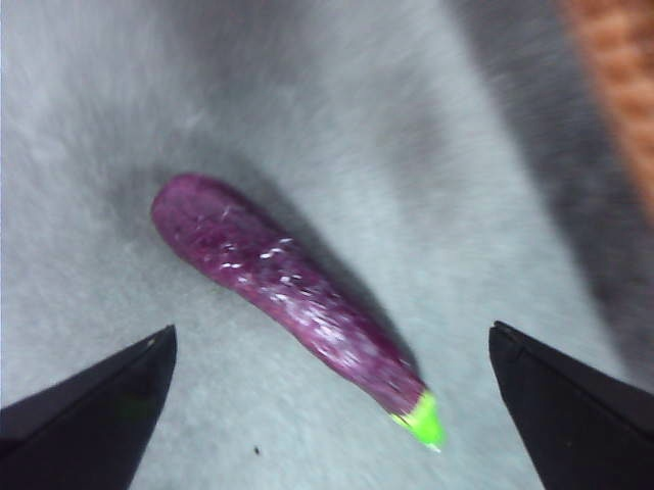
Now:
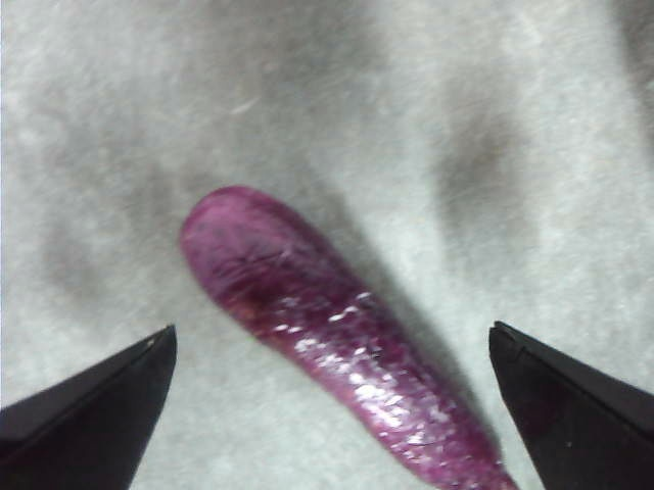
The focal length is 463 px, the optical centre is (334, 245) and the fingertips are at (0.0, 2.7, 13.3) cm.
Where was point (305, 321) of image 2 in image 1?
[243, 259]
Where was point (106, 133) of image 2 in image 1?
[95, 147]
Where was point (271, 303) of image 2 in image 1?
[217, 248]
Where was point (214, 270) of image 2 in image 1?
[175, 228]
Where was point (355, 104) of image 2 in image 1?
[276, 111]
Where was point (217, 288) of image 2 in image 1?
[178, 242]
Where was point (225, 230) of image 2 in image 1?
[182, 200]
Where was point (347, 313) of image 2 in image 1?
[274, 253]
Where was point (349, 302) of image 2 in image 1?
[275, 245]
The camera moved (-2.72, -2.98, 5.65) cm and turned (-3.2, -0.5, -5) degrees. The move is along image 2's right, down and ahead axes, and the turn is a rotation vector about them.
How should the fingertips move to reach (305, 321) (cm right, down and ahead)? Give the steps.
Same point in image 1: (243, 259)
Lens distortion: small
With the camera's turn undone = (243, 259) rotated by (3.2, 0.5, 5) degrees = (247, 225)
Disparity in y = 225 - 321 = -96 px
Pixels from centre = 225 - 245 = -20 px
Depth = (focal length × move down - pixels from centre × move ahead) / disparity = (463 × (-2.98) - (-20) × 5.65) / (-96) = (-1379.74 - (-113)) / (-96) = -1266.74 / (-96) = 13.2 cm
Right of the camera = (x - centre x) × depth / focal length = (305 - 334) × 13.2 / 463 = -0.8 cm
Down from the camera = (y - centre y) × depth / focal length = (321 - 245) × 13.2 / 463 = 2.2 cm
Offset = (right, down, depth) - fingertips = (-0.8, 2.2, 13.2) - (0.0, 2.7, 13.3) = (-0.8, -0.5, -0.1) cm
If I closed now, would that point be between the fingertips? yes
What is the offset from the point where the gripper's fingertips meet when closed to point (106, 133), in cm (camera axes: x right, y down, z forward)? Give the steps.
Same point in image 1: (95, 147)
Lens distortion: small
With the camera's turn undone = (95, 147) rotated by (3.2, 0.5, 5) degrees = (107, 100)
Disparity in y = 100 - 133 = -33 px
Pixels from centre = 100 - 245 = -145 px
Depth = (focal length × move down - pixels from centre × move ahead) / disparity = (463 × (-2.98) - (-145) × 5.65) / (-33) = (-1379.74 - (-819.25)) / (-33) = -560.49 / (-33) = 17.0 cm
Right of the camera = (x - centre x) × depth / focal length = (106 - 334) × 17.0 / 463 = -8.4 cm
Down from the camera = (y - centre y) × depth / focal length = (133 - 245) × 17.0 / 463 = -4.1 cm
Offset = (right, down, depth) - fingertips = (-8.4, -4.1, 17.0) - (0.0, 2.7, 13.3) = (-8.4, -6.8, 3.7) cm
If I closed now, would that point be between the fingertips? no
